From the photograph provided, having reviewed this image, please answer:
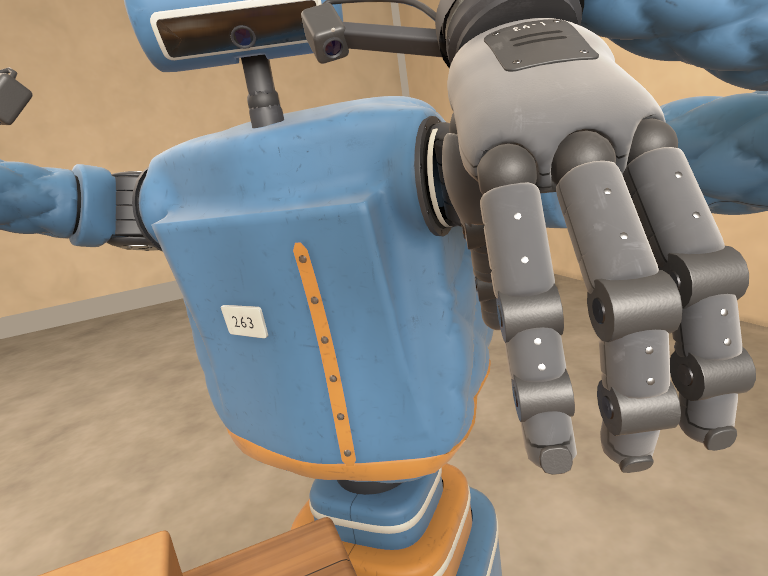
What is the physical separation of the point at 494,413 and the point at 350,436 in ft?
5.17

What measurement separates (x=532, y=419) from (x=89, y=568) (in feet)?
1.10

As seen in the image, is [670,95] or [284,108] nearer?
[670,95]

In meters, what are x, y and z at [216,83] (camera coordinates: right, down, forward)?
(-1.864, -2.276, 5.568)

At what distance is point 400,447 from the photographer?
609 millimetres

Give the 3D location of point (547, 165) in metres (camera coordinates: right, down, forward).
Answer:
(0.051, -0.038, 0.155)

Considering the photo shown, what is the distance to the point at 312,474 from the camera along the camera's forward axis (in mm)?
649

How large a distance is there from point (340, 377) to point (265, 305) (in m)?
0.12

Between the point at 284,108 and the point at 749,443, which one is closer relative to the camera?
the point at 749,443

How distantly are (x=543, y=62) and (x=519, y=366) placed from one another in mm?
108

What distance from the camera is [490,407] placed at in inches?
83.40

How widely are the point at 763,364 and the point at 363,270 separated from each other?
232.3 cm

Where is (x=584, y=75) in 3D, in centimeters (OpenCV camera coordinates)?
(6.8, -7.2, 16.9)

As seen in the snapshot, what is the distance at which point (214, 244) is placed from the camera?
581mm

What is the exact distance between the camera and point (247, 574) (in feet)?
1.39

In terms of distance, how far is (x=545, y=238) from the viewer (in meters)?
0.15

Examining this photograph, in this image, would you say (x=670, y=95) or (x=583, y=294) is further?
(x=583, y=294)

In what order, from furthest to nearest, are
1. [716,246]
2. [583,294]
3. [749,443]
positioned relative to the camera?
[583,294], [749,443], [716,246]

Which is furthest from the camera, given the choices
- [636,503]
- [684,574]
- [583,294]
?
[583,294]

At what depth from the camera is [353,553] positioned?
73.5cm

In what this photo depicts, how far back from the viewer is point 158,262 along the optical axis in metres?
5.71

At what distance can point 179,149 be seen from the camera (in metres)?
0.60

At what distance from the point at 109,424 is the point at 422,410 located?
242.1cm
